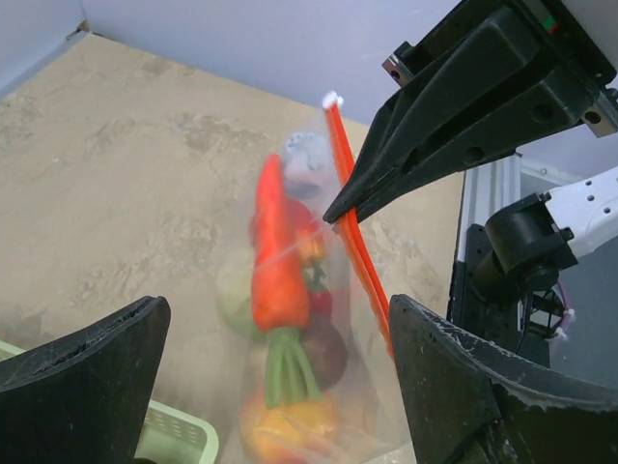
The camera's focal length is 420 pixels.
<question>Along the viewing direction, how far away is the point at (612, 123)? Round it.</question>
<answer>approx. 17 cm</answer>
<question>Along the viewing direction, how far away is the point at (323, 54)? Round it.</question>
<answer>approx. 68 cm</answer>
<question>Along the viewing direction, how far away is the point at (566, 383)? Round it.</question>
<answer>approx. 8 cm</answer>
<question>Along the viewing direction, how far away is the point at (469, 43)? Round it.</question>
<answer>approx. 16 cm</answer>
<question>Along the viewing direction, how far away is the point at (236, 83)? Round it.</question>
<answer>approx. 72 cm</answer>
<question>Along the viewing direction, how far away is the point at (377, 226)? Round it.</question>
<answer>approx. 59 cm</answer>
